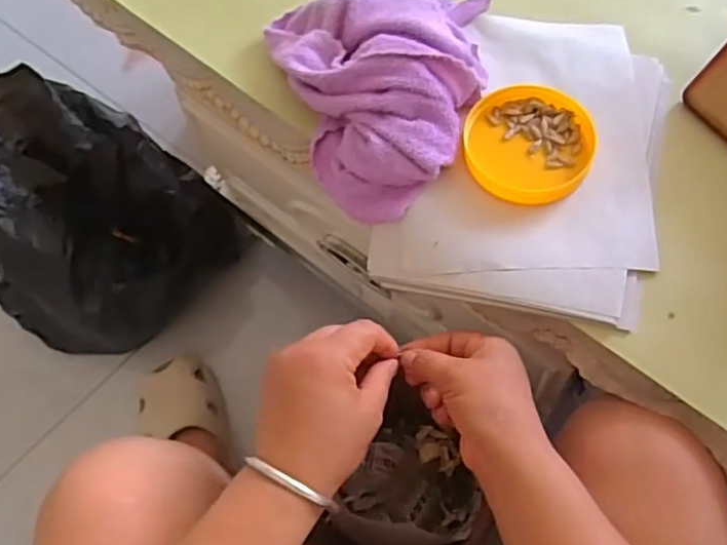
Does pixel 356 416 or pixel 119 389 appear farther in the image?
pixel 119 389

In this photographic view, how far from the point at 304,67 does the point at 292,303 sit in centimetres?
73.9

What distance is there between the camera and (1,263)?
0.946m

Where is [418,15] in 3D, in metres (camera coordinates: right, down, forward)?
(0.045, -0.192, 0.491)

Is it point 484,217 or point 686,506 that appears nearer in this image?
point 686,506

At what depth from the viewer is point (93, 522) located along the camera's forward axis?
1.354 ft

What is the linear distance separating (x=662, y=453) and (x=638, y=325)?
8.7 cm

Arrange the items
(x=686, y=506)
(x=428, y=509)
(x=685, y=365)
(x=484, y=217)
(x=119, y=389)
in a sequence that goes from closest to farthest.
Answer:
1. (x=686, y=506)
2. (x=685, y=365)
3. (x=484, y=217)
4. (x=428, y=509)
5. (x=119, y=389)

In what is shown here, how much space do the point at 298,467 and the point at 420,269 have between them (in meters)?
0.163

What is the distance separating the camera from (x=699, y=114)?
0.479m

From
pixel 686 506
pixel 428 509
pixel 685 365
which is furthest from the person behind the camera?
pixel 428 509

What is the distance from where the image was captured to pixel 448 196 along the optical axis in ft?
1.539

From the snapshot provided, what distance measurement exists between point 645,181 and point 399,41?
20.9 cm

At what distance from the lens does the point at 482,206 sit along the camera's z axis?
0.461m

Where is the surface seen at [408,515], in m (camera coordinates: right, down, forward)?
(0.053, 0.275, 0.702)

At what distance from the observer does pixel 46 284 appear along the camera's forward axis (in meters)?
0.930

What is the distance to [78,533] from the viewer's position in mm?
411

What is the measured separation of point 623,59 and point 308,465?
40.6cm

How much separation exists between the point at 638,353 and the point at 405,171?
8.22 inches

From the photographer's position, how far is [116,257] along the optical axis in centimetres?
94.9

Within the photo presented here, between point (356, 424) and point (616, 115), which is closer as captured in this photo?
point (356, 424)

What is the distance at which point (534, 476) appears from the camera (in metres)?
0.357

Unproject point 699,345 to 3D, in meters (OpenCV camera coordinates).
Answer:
(0.236, 0.051, 0.409)
